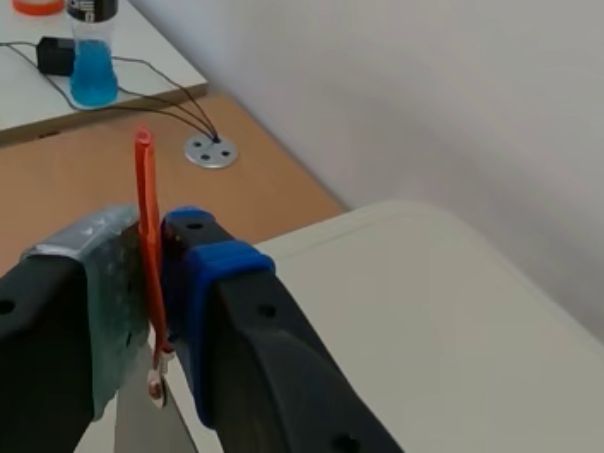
Which one is closer to the lens, the spot at pixel (493, 265) or the spot at pixel (127, 243), in this image? Answer: The spot at pixel (127, 243)
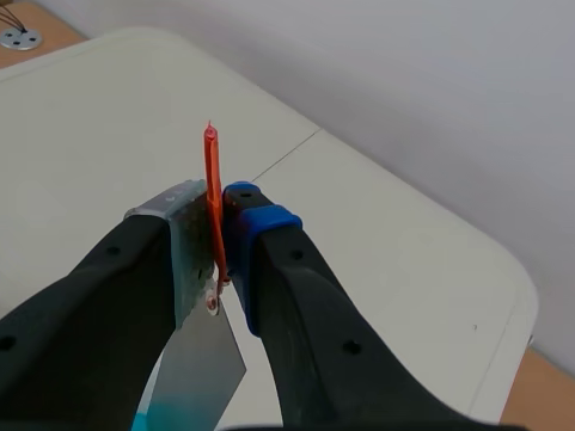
Which one is closer to the lens, the spot at pixel (28, 339) or the spot at pixel (268, 422), in this image? Answer: The spot at pixel (28, 339)
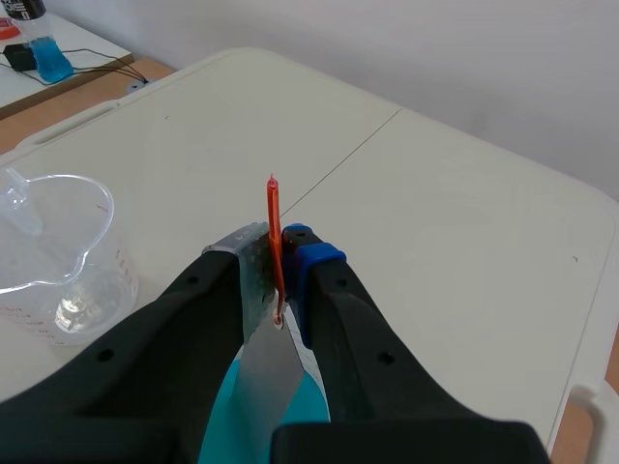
Which one is closer to the lens, the spot at pixel (231, 82) or the spot at pixel (35, 333), in this image? Answer: The spot at pixel (35, 333)
